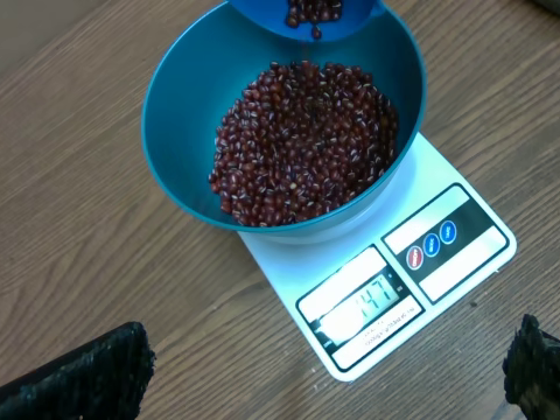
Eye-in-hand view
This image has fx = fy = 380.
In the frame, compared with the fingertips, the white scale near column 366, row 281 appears higher.
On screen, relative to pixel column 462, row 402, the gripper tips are higher.
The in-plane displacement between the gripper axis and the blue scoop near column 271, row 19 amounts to 4.3 centimetres left and 7.7 centimetres up.
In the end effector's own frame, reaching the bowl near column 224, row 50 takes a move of 7.8 centimetres left, 5.7 centimetres up and 21.4 centimetres forward.
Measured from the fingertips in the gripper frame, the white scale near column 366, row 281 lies 2.1 centimetres right, 8.3 centimetres down and 13.8 centimetres forward.
